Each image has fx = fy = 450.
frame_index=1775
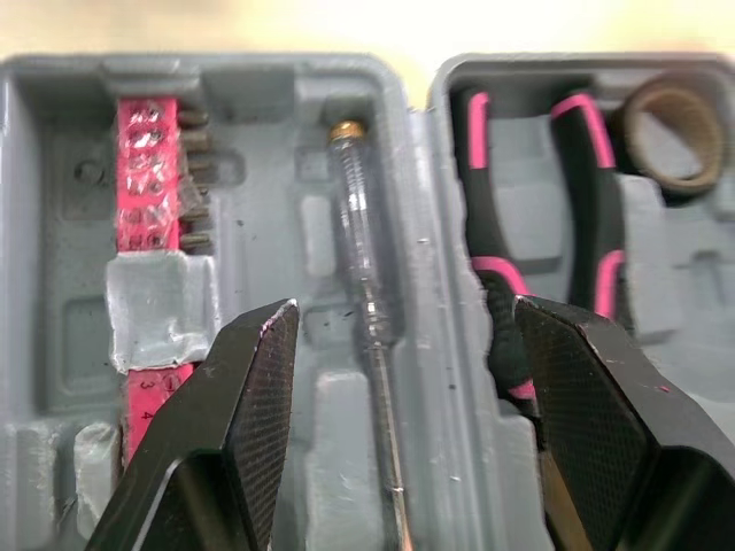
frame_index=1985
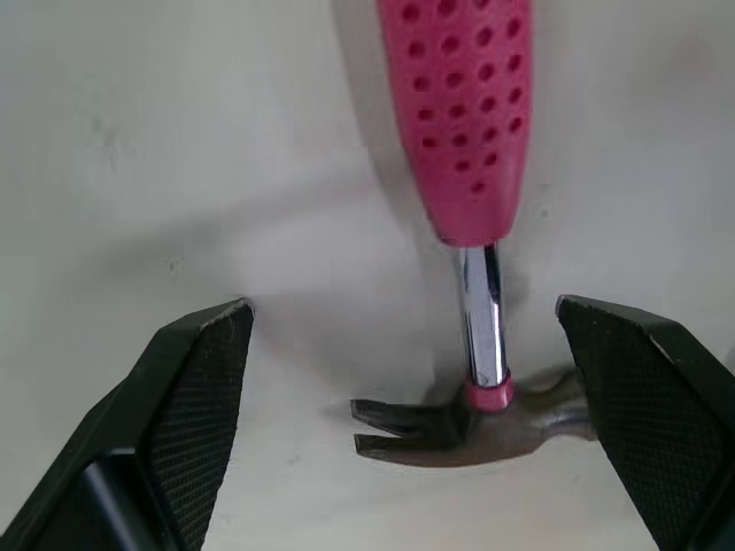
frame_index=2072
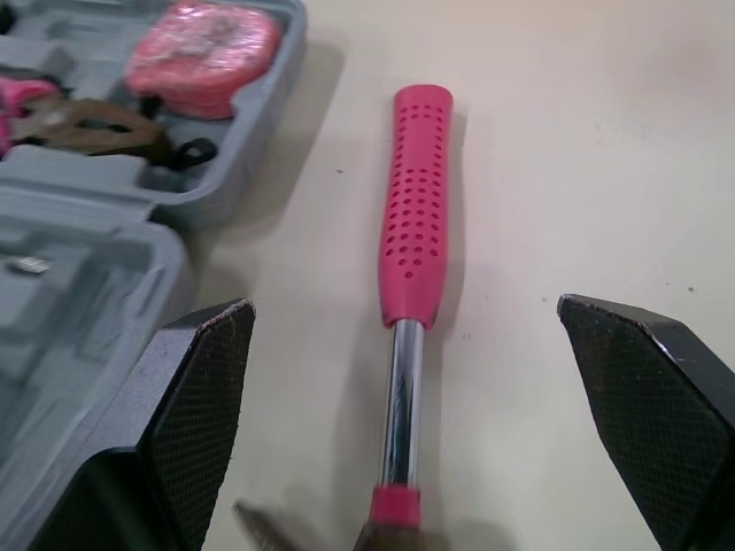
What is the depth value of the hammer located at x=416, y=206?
150 mm.
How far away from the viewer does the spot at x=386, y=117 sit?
187 mm.
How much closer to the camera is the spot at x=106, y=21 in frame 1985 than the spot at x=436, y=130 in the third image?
103 mm.
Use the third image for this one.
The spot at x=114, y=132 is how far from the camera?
168 mm.
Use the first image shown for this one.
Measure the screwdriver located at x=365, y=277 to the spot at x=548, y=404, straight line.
63 mm.
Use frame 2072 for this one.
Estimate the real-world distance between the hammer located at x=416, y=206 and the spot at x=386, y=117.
58 mm.
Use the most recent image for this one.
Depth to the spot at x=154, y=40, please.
187 mm.
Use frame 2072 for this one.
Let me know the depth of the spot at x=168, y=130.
175 mm.
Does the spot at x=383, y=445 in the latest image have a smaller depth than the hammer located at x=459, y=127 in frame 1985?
No.
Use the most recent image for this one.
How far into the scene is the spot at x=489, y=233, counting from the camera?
159 mm.
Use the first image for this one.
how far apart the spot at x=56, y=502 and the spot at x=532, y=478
127 mm.
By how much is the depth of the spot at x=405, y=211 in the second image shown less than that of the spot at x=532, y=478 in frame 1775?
38 mm.
